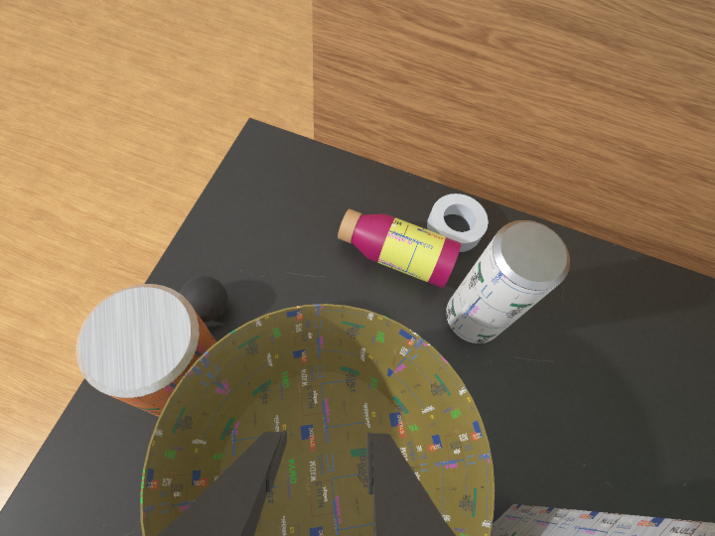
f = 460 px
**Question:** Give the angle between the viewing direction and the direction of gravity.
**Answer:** 26 degrees.

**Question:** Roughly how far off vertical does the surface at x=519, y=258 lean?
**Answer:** 90 degrees.

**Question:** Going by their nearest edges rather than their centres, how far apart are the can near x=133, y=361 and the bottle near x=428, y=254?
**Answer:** 0.14 m.

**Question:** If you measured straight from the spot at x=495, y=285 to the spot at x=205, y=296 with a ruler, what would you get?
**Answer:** 0.23 m.

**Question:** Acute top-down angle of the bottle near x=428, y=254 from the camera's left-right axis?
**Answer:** 22 degrees.

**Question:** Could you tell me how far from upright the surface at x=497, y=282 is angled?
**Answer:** 0 degrees.

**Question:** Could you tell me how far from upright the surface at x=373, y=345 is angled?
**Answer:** 8 degrees.

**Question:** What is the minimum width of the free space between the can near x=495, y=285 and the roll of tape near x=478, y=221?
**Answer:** 0.04 m.

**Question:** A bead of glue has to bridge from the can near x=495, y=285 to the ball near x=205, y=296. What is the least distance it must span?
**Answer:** 0.19 m.

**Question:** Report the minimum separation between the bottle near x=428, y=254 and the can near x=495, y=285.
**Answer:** 0.01 m.

